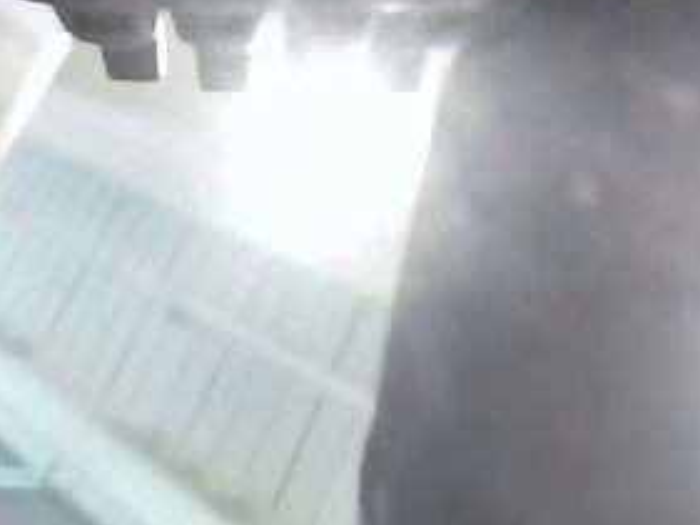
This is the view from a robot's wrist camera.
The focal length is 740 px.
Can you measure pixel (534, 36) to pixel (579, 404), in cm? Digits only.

2.6

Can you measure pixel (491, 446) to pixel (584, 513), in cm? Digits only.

0.7

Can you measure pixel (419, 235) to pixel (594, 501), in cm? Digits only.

2.2

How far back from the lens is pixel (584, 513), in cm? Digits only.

5.5

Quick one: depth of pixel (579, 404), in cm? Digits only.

5.5

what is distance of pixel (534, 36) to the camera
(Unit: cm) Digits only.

5.4

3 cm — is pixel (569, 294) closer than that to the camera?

no

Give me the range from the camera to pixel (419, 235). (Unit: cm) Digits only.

6.0

